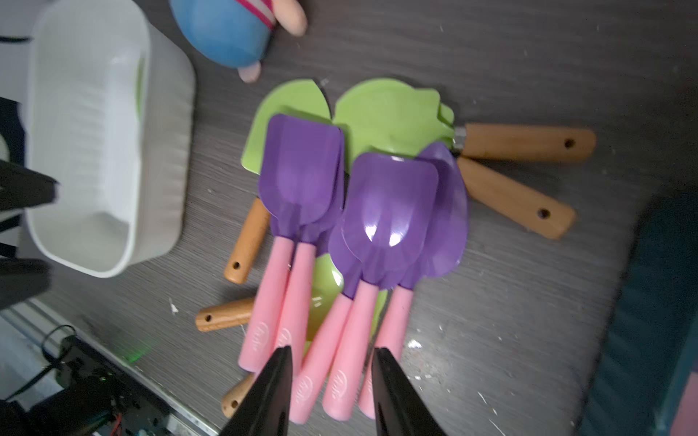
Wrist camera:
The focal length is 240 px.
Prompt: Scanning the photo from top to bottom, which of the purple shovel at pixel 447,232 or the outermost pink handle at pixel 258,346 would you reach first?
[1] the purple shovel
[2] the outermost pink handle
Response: 1

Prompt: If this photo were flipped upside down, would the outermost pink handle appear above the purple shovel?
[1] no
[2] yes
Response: 2

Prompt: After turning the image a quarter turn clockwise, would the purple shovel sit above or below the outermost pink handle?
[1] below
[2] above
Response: 1

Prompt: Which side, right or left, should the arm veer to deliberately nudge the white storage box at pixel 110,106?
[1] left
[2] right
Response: 1

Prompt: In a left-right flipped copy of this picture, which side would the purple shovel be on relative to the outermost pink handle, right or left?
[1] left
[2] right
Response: 1

